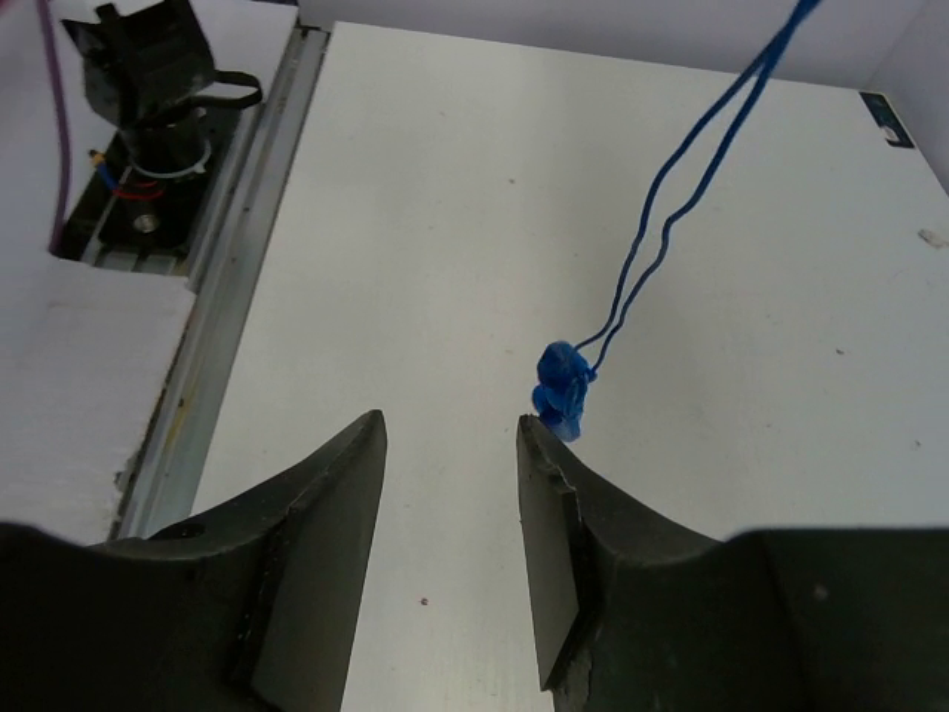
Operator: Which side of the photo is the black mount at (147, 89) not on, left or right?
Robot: right
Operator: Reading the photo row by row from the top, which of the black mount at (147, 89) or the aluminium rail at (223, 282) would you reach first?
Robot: the black mount
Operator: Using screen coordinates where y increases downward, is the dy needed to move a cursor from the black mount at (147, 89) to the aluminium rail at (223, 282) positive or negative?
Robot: positive
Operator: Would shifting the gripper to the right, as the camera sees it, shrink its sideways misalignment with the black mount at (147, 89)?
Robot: no
